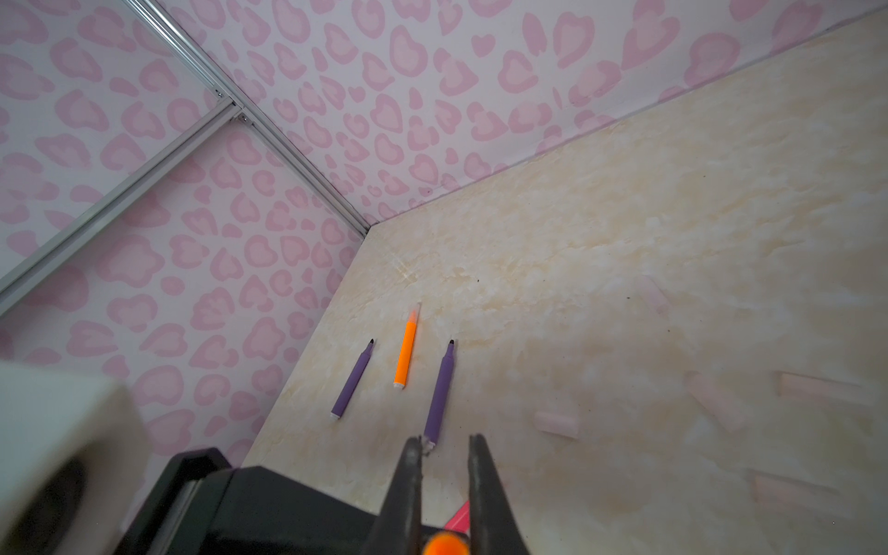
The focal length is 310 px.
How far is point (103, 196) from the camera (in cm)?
53.4
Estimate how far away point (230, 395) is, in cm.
63.8
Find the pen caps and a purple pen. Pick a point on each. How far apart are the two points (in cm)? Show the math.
Pen caps: pixel (558, 422), depth ≈ 28.0 cm
Purple pen: pixel (350, 379), depth ≈ 48.5 cm
Difference in the image plane ≈ 24.8 cm
Depth difference = 48.5 - 28.0 = 20.5 cm
Distance = √(difference in the image plane² + depth difference²) = √(24.8² + 20.5²) = 32.2 cm
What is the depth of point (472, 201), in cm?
60.4
